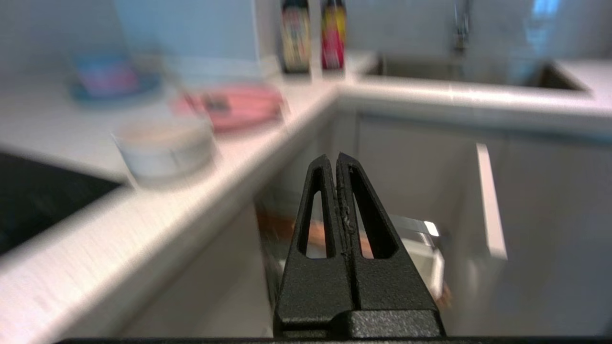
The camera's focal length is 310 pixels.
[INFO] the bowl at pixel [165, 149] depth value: 35.0 centimeters
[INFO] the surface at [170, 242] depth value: 30.4 centimeters
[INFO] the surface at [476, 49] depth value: 104.3 centimeters
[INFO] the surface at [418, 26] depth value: 108.5 centimeters
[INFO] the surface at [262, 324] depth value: 61.5 centimeters
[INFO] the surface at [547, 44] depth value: 95.5 centimeters
